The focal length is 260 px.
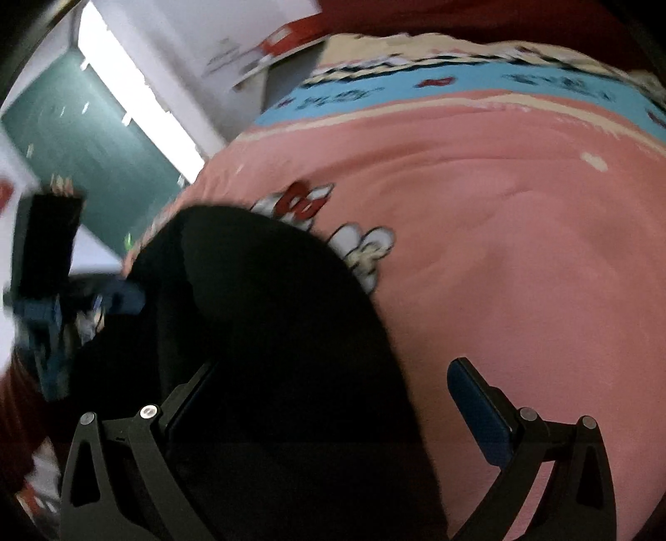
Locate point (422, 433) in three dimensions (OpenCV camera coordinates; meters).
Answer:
(0.048, 0.086, 0.124)

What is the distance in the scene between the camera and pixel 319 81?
2.181 ft

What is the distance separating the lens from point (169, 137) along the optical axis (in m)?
1.41

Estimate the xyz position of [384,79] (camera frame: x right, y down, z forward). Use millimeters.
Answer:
(115, -505, 483)

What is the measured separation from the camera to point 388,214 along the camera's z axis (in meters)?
0.22

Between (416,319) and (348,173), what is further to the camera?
(348,173)

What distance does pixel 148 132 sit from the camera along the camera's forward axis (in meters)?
1.25

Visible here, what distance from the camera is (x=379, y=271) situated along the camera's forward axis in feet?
0.63

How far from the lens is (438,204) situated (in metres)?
0.20

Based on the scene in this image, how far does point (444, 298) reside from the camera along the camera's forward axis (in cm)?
16.2

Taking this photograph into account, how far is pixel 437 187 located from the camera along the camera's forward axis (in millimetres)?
216

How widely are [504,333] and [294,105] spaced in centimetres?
77.0

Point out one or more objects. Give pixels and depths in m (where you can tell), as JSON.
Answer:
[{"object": "bedspread", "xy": [520, 249], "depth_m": 0.154}, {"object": "green board", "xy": [91, 145]}]

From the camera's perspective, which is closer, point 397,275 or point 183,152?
point 397,275

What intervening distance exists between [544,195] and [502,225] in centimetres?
6.3

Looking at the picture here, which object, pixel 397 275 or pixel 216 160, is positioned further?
pixel 216 160

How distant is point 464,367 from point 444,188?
0.18m

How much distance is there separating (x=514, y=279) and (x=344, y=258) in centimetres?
13.4
